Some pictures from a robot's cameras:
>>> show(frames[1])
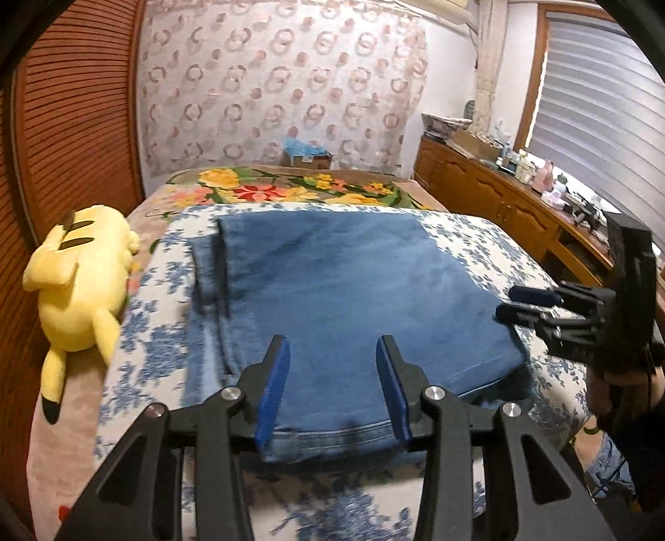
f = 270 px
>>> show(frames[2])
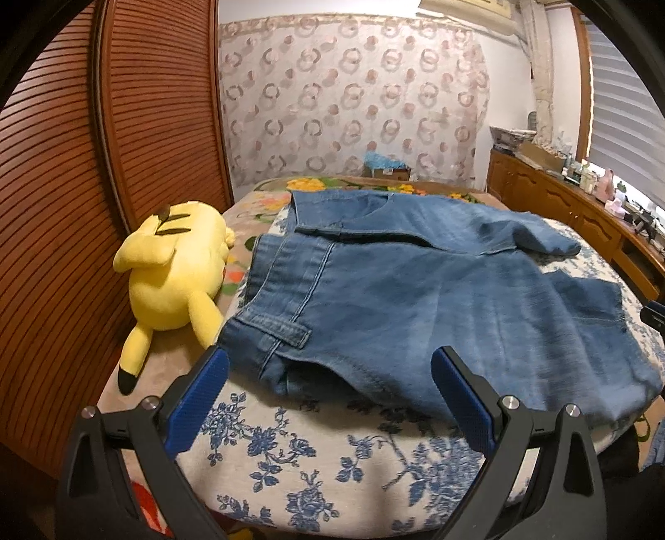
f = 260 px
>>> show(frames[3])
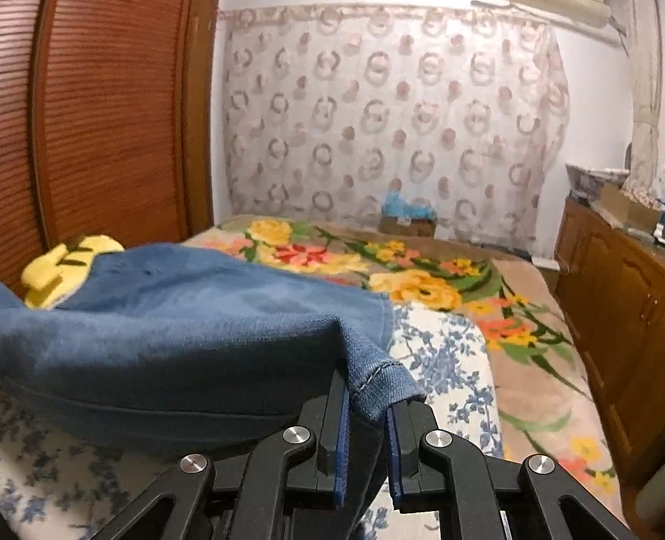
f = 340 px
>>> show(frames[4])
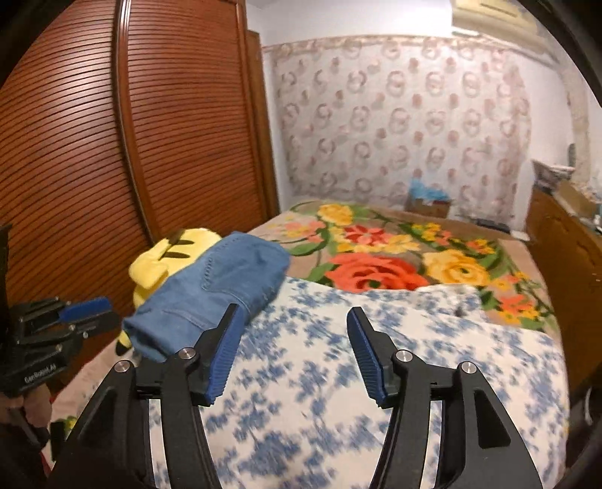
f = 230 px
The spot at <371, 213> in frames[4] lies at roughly 127.4 cm from the camera.
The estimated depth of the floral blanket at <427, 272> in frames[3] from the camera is 120.9 cm.
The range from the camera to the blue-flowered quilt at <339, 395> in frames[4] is 23.1 cm.
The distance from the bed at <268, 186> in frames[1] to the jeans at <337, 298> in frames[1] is 110.6 cm.
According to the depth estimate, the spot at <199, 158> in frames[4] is 88.4 cm from the camera.
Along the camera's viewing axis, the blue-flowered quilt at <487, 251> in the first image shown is 43.4 cm out.
